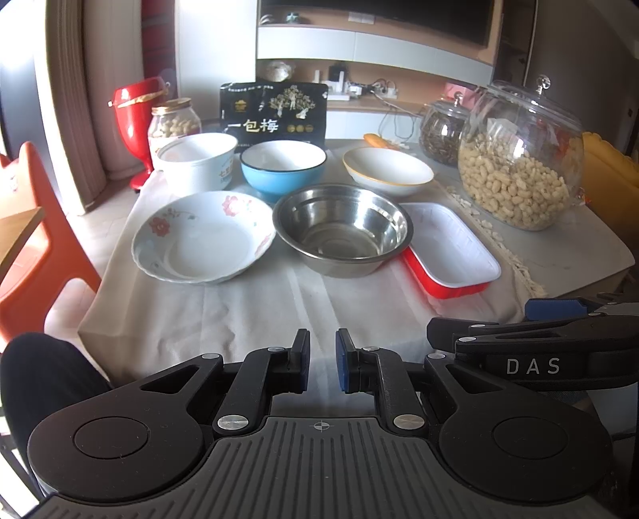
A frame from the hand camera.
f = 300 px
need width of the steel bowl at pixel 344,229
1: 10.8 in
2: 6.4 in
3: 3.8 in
2

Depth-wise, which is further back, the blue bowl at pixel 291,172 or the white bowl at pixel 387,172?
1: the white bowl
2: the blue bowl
1

